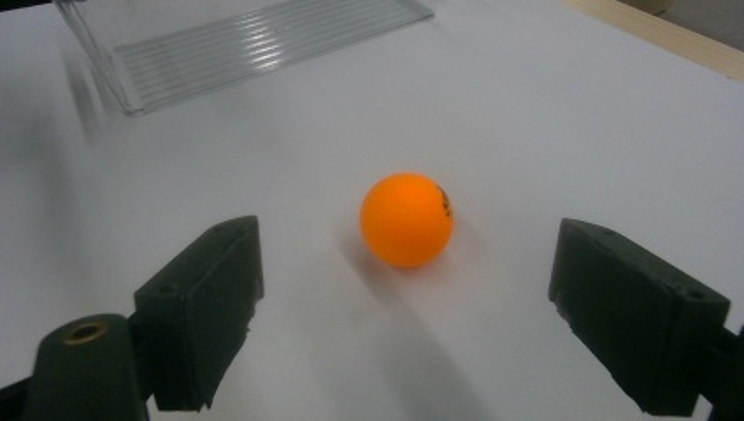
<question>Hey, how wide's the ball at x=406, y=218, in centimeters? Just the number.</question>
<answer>3.8</answer>
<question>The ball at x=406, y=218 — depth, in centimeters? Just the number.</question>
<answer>15.2</answer>
